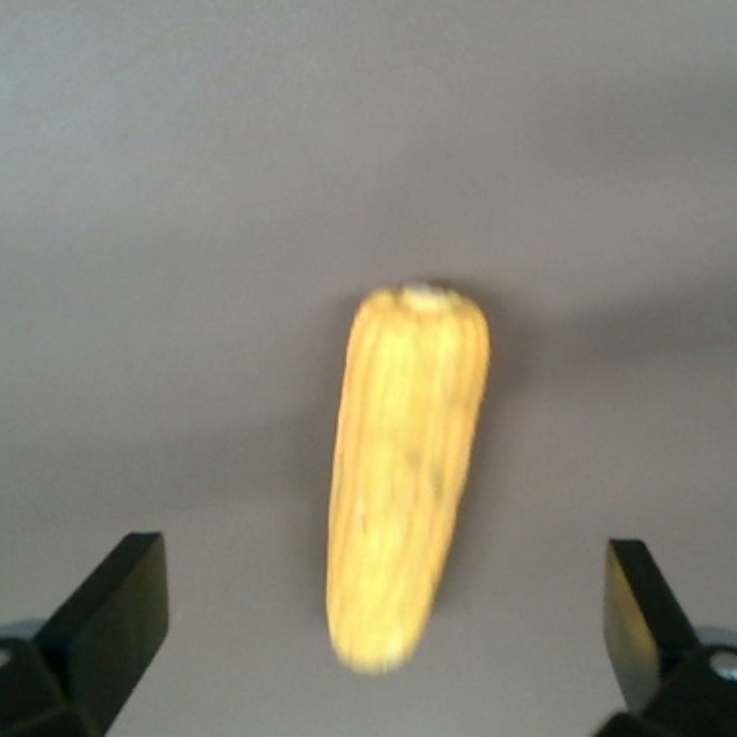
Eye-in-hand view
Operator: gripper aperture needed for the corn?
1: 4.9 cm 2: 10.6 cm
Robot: 1: 4.9 cm
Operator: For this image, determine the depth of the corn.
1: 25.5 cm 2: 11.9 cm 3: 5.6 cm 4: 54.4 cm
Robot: 1: 25.5 cm
